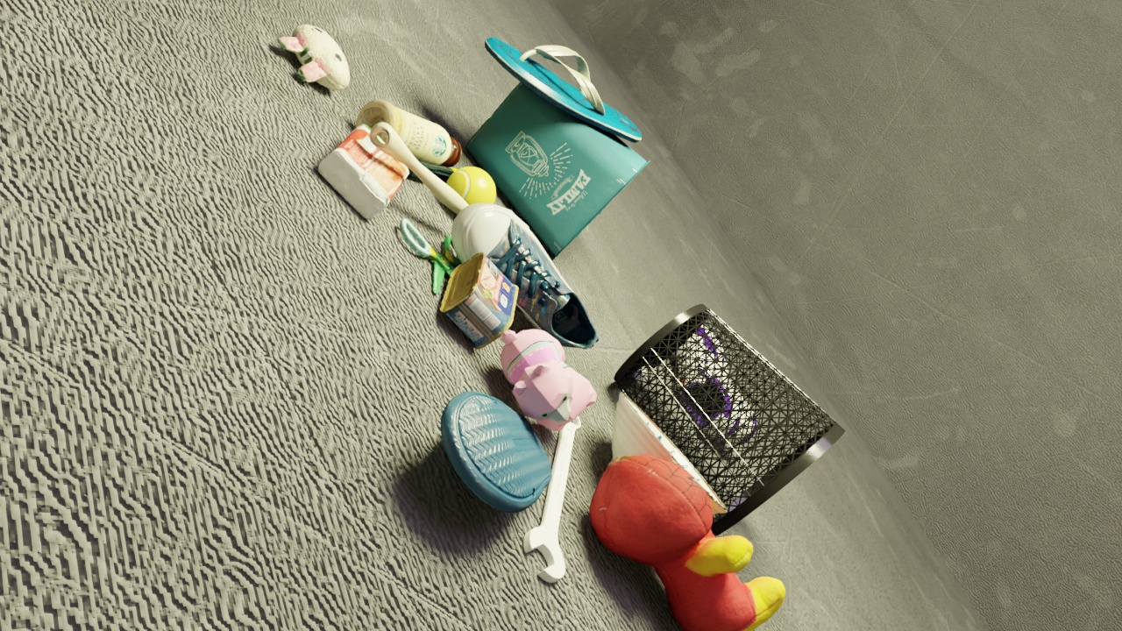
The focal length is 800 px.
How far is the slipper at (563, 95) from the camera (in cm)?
117.0
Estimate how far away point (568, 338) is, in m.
1.058
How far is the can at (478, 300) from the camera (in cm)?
86.0
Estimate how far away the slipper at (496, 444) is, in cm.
69.3
